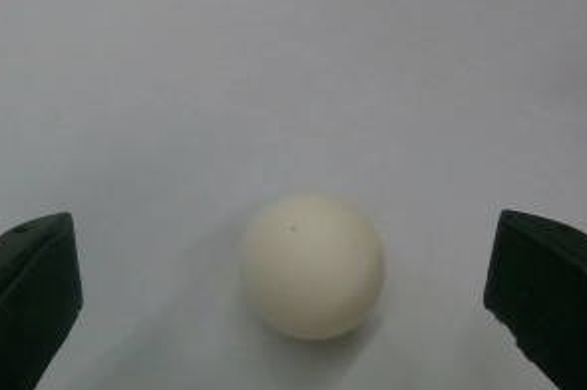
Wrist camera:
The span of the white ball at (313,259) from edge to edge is 3.6cm.
